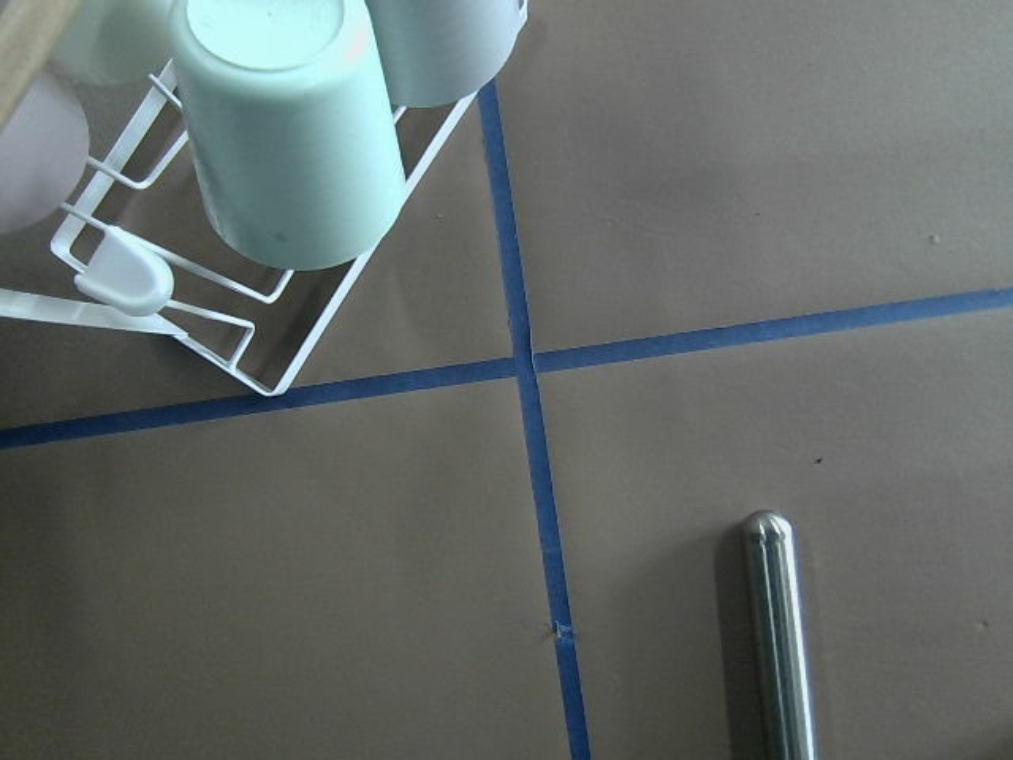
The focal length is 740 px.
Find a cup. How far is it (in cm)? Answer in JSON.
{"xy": [282, 91], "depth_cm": 20.7}
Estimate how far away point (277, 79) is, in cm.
20.6
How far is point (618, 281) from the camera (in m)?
0.359
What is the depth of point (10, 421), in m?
0.364
